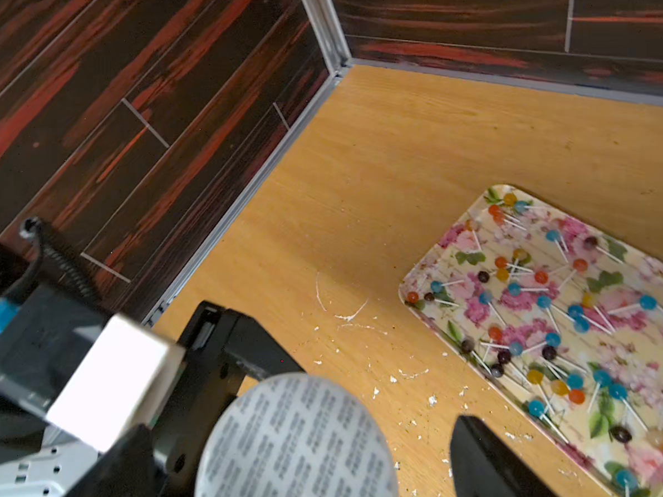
please estimate depth for the spot at (348, 261)
Reply in plain English.
It's about 23.1 inches away.
What's the length of the vector from the spot at (150, 168) to the spot at (156, 209)? Reply in plain English.
Around 3.0 inches, point to point.
What's the camera's distance to the spot at (156, 209)? Reply in plain English.
The spot at (156, 209) sits about 26.7 inches away.
What distance is there between the spot at (526, 409) and the spot at (460, 89)? Reply in plain English.
Just about 19.2 inches.
the depth at the spot at (644, 303)? Reply in plain English.
About 16.9 inches from the camera.
